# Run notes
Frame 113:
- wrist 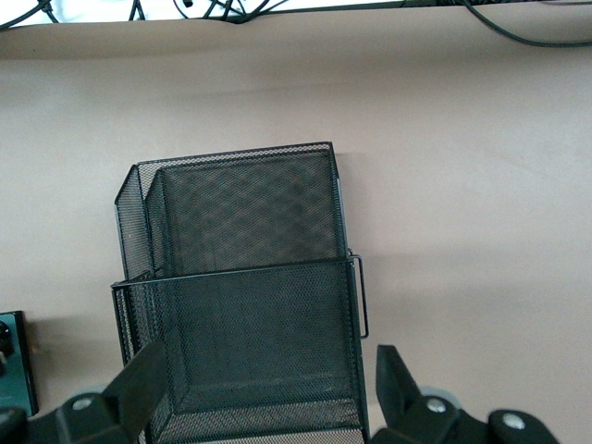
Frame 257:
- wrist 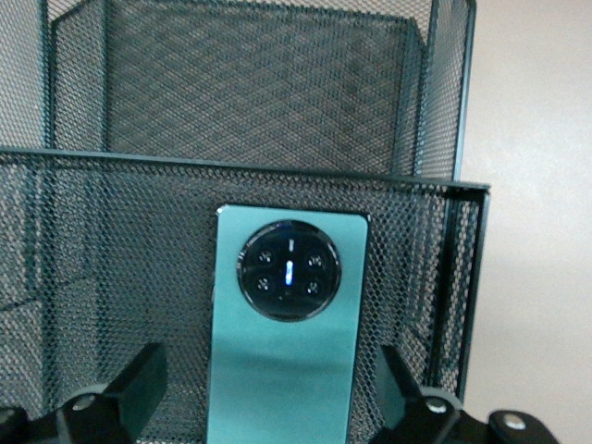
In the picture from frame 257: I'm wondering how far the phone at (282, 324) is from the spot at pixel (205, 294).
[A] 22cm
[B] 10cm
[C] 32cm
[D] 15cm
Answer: [D] 15cm
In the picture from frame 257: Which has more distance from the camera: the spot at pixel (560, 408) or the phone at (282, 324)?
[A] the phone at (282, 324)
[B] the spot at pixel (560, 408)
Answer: [B] the spot at pixel (560, 408)
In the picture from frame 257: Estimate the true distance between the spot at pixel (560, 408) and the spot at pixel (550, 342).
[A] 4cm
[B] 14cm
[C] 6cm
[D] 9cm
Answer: [C] 6cm
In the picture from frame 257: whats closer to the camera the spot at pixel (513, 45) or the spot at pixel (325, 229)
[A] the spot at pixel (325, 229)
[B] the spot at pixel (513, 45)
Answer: [A] the spot at pixel (325, 229)
